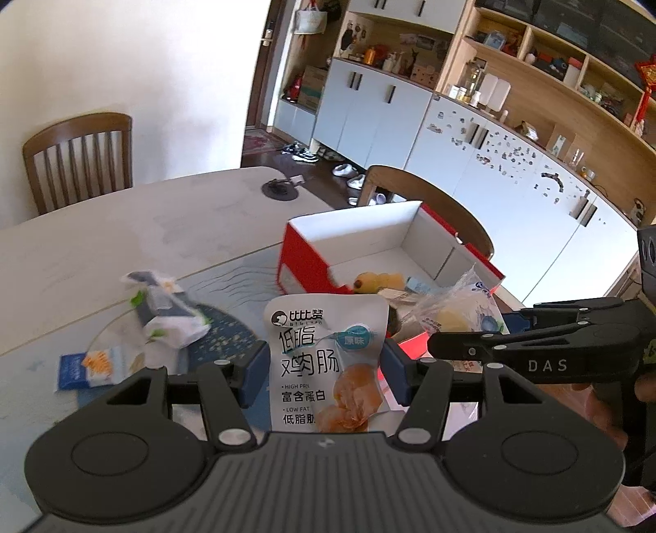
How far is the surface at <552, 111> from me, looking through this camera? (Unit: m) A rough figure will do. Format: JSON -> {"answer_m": 1.4}
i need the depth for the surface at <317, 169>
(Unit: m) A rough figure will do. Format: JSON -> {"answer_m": 2.6}
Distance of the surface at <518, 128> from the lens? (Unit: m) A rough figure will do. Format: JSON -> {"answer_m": 1.5}
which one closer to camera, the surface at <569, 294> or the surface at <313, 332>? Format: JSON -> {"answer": "surface at <313, 332>"}
